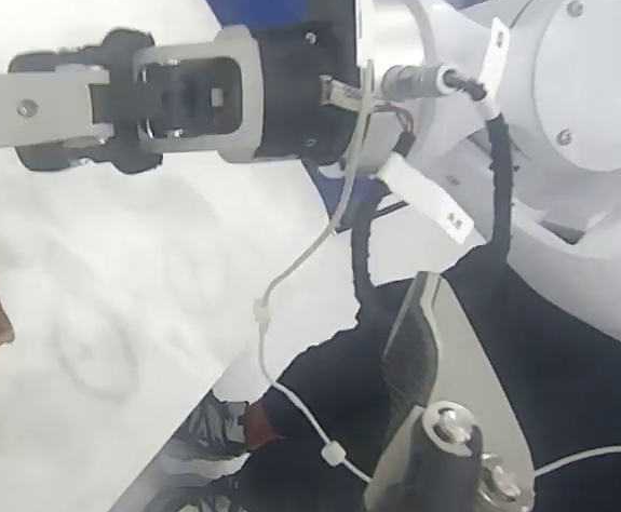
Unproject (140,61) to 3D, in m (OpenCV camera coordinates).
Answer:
(-0.054, -0.065, 0.162)

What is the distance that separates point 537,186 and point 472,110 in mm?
64

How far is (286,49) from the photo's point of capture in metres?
0.198

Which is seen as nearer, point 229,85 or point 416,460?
point 416,460

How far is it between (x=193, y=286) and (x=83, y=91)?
0.735 ft

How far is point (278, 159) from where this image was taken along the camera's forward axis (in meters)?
0.219

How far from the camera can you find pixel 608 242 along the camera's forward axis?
25.9cm

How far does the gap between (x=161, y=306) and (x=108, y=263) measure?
46 mm

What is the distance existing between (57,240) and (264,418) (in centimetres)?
86.3

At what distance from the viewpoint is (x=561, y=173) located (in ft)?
0.778

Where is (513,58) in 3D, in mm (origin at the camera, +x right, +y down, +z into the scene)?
(73, -72, 212)

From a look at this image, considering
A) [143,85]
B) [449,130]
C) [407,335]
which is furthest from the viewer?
[449,130]

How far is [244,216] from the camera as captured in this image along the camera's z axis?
1.425 ft

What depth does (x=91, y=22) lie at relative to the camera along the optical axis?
36.0 centimetres

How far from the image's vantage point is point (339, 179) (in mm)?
577

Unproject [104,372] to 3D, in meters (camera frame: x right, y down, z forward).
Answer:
(-0.112, 0.065, 0.270)

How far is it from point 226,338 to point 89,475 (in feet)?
0.468

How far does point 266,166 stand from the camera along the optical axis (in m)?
0.492

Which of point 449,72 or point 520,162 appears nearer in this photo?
point 449,72

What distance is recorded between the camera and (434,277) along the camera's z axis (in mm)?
132

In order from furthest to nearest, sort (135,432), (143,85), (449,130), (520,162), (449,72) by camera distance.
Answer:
(135,432) > (520,162) > (449,130) > (449,72) > (143,85)

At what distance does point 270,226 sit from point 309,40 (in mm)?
266

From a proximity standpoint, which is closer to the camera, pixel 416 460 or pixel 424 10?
pixel 416 460
